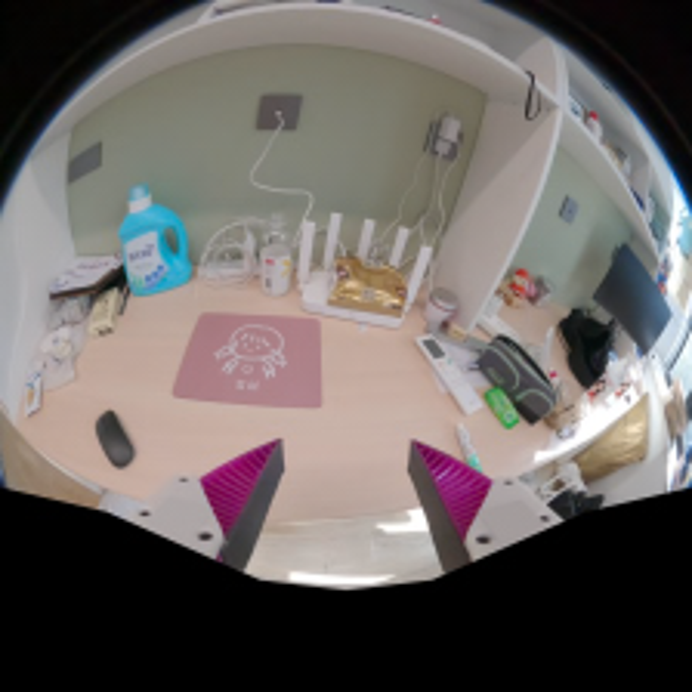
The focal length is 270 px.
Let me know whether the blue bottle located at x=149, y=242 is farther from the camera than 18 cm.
Yes.
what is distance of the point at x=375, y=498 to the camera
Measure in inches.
13.4
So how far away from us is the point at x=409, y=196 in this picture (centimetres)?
58.1
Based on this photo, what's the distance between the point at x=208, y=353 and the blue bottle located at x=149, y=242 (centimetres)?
30.0
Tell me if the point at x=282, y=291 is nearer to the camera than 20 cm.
No.
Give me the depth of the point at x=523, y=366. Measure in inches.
17.6
